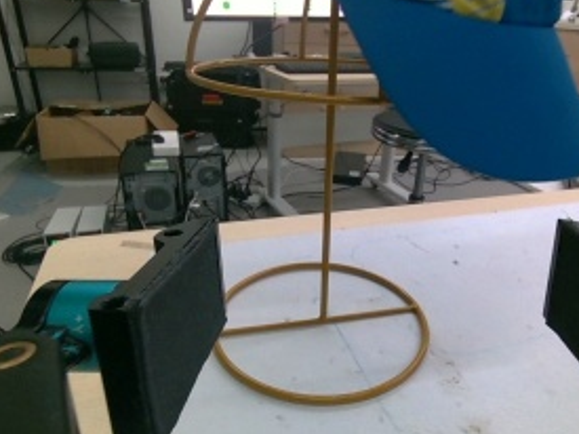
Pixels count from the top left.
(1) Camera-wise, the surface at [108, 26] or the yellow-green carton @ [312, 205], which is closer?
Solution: I can't find the yellow-green carton in this picture.
(2) the cap @ [472, 87] further than 0.2 feet from cam
Solution: yes
(3) Where along the depth axis is the surface at [171, 30], counting from the camera?
Solution: approx. 10 feet
